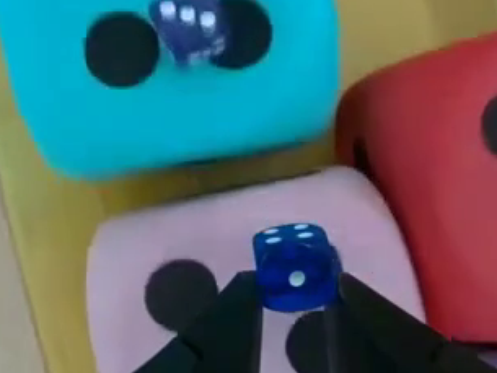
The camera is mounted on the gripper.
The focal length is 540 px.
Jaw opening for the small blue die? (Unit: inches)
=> 0.6 inches
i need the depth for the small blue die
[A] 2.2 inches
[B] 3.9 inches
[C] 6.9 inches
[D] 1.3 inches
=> B
